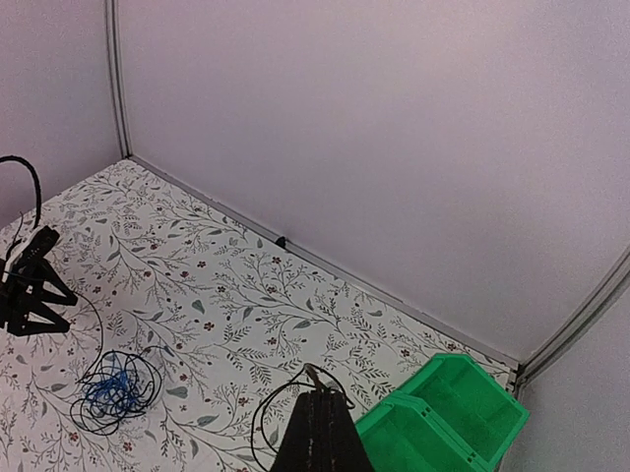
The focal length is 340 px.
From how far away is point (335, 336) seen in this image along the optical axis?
21.10 inches

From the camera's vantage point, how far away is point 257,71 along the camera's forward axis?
0.54 metres

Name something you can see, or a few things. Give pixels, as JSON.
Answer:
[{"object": "thin black cable", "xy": [262, 411]}]

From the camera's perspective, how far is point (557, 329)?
464mm

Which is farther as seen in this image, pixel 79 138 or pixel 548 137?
pixel 79 138

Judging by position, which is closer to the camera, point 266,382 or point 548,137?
point 548,137

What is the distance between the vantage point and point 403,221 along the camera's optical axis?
0.54 meters

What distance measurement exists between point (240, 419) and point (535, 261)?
1.610 feet

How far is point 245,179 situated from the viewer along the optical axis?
0.69m

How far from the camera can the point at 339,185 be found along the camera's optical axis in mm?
572

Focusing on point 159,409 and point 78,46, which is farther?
point 78,46

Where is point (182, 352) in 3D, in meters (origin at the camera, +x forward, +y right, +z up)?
(0.473, -0.208, -0.184)

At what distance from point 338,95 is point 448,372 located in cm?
46.3

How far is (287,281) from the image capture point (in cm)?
61.5

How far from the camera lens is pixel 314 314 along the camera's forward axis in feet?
1.86

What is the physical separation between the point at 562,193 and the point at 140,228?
77.7cm

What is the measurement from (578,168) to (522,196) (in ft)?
0.30

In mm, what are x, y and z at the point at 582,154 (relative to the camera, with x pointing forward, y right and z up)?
(328, 340, 102)
